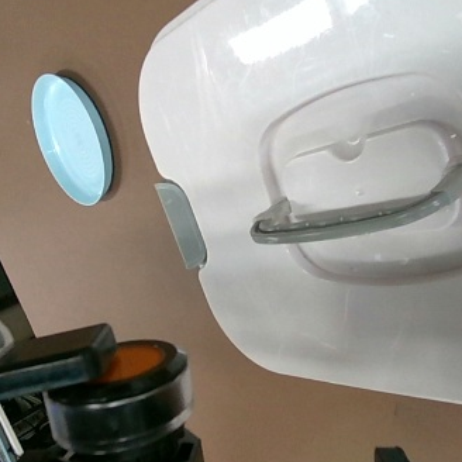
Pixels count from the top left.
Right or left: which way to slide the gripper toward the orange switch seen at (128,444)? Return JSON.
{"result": "left"}

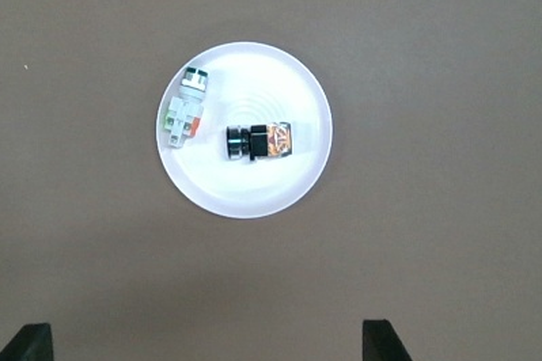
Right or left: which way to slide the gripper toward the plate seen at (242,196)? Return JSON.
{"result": "right"}

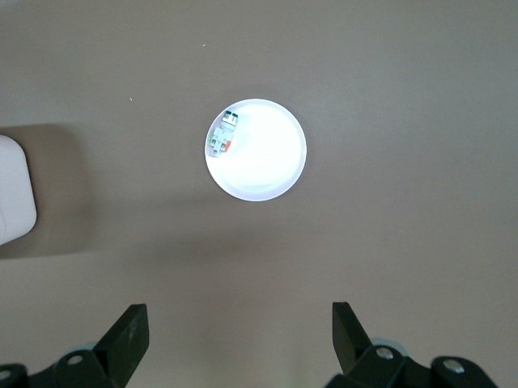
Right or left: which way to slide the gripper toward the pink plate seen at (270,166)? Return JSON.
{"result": "right"}

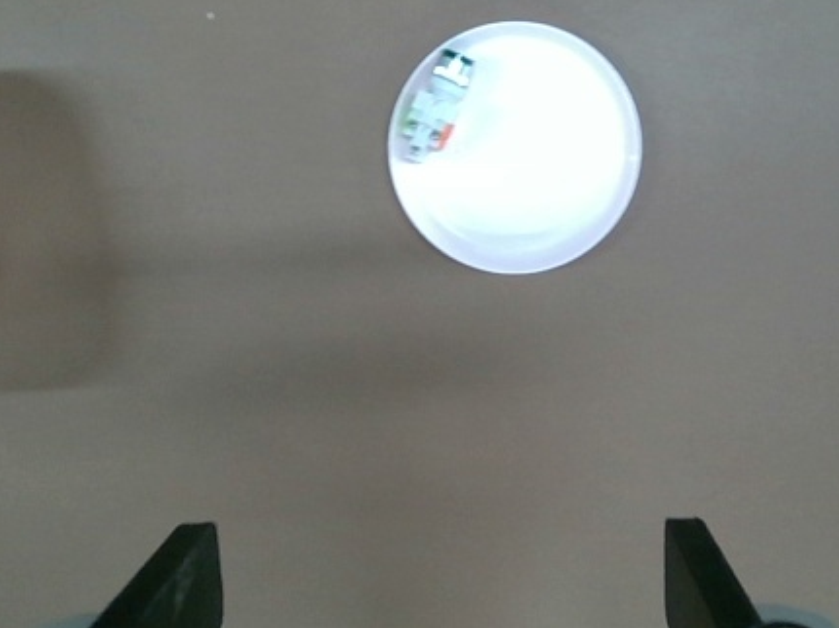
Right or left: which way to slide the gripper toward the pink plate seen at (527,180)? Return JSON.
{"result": "right"}

